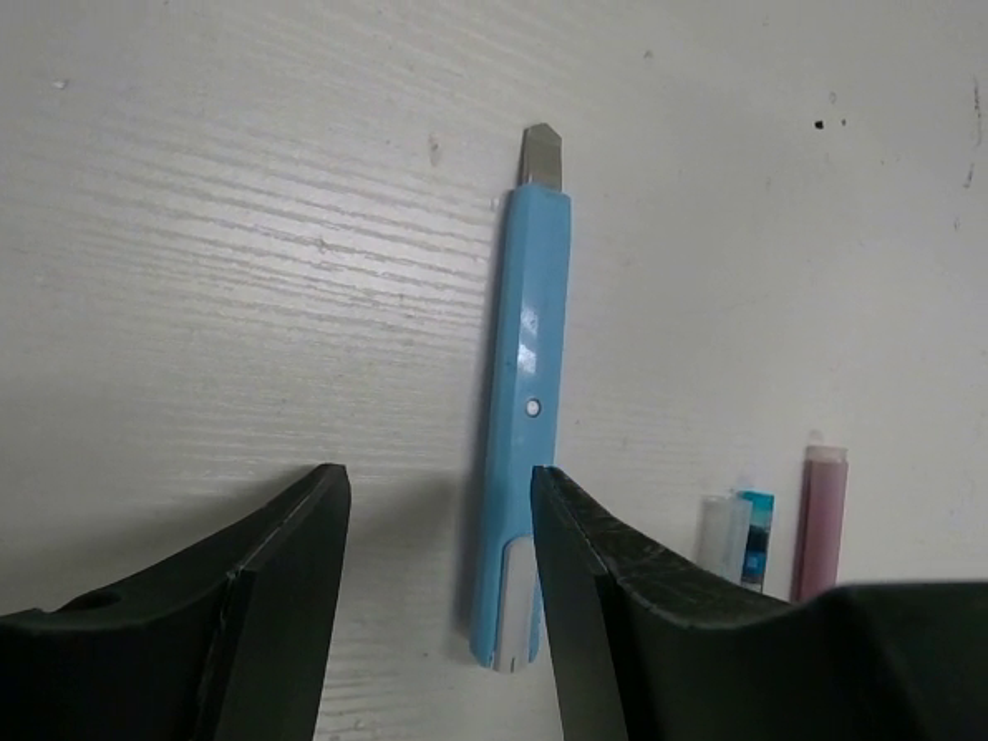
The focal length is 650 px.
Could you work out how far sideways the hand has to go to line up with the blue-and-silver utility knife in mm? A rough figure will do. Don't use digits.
Right twenty-two millimetres.
